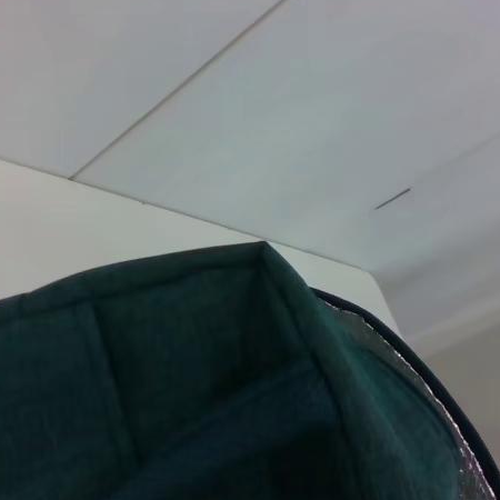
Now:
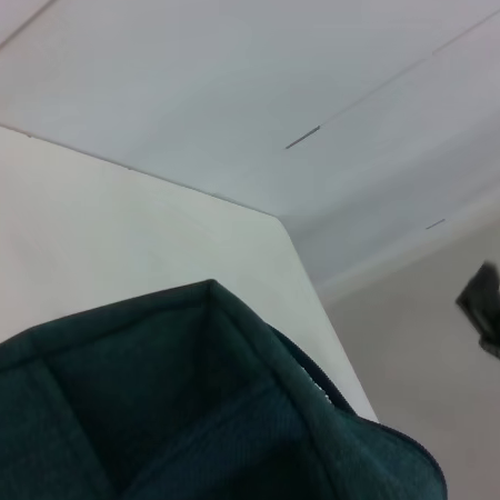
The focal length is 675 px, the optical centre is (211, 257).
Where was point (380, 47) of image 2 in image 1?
[467, 119]
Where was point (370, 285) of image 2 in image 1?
[466, 338]
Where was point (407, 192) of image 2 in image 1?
out of view
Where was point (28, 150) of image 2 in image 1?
[142, 215]
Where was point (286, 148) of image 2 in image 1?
[375, 209]
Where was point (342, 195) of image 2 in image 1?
[434, 250]
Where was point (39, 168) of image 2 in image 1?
[151, 231]
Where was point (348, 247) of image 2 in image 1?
[441, 300]
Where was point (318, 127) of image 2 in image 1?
[407, 190]
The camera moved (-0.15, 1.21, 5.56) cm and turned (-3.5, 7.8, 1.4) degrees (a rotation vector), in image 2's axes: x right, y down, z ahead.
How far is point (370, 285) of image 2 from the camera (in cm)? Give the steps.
Same point in image 1: (466, 338)
Lens distortion: small
Without the rotation = (466, 338) rotated by (3.5, -7.8, -1.4) degrees = (366, 289)
Parallax in x = 366 − 370 = -4 px, too small to triangulate
Depth ≈ 155.4 cm
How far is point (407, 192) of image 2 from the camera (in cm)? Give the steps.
Same point in image 1: out of view, so can't triangulate
Depth ≈ 104.9 cm
